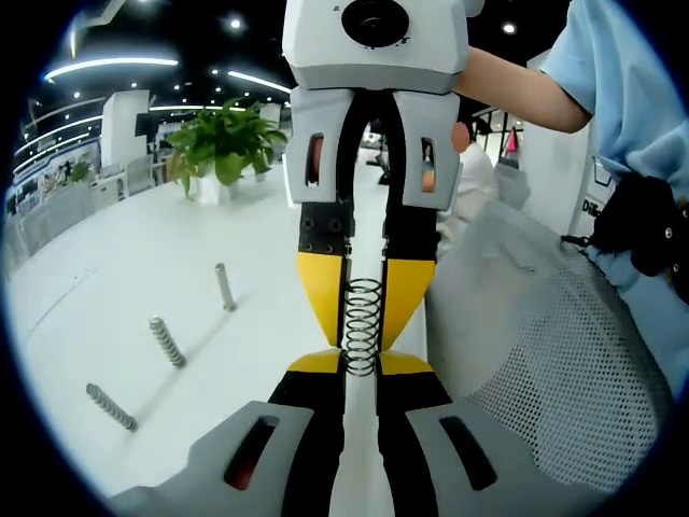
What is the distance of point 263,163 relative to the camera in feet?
1.96

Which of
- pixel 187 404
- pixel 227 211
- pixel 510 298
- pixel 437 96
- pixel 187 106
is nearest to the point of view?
pixel 437 96

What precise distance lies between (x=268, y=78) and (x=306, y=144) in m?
5.84

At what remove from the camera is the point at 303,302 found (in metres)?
0.27

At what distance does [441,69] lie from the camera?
0.213 feet

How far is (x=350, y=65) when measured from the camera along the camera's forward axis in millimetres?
69

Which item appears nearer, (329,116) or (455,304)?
(329,116)

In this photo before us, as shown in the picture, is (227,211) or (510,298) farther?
(227,211)

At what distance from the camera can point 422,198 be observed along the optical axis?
0.09 m

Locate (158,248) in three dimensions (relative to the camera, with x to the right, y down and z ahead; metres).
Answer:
(-0.378, -0.008, 0.324)

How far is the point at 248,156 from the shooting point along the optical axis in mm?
539

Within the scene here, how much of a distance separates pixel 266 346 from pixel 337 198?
0.566ft

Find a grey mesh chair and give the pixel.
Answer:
(560,357)

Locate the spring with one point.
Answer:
(363, 323)

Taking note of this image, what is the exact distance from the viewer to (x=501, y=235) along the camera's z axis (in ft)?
0.72

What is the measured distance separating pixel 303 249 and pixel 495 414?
20.0cm

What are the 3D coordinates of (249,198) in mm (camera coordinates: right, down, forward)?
(-316, -164, 629)

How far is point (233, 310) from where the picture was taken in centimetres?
23.2

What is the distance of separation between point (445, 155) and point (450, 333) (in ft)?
0.65
